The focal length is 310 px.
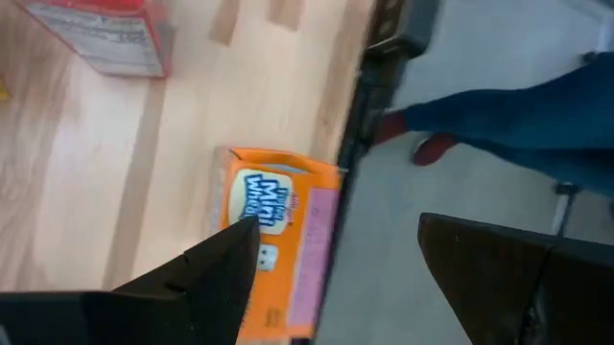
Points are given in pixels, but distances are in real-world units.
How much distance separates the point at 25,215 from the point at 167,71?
5.00 inches

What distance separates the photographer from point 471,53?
1.262 metres

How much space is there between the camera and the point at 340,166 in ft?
0.841

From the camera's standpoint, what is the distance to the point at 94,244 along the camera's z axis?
0.678ft

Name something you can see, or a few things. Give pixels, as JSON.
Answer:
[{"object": "orange cereal box", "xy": [278, 243]}]

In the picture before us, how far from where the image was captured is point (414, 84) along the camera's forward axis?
3.931 ft

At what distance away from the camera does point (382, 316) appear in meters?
1.243

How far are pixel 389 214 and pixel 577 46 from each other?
4.064 ft

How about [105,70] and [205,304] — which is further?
[105,70]

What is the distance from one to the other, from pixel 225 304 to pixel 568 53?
1.924m

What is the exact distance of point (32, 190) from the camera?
0.632 feet

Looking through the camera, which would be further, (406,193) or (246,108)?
(406,193)

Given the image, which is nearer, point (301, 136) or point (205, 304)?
point (205, 304)

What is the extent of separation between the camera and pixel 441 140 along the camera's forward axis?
1.126 meters

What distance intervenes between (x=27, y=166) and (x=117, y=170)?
0.161 feet

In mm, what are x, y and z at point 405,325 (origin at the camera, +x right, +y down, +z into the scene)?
(398, 625, 1287)

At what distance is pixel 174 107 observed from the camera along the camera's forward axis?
0.702 feet

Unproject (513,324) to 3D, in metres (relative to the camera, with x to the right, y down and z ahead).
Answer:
(0.042, 0.031, 0.064)
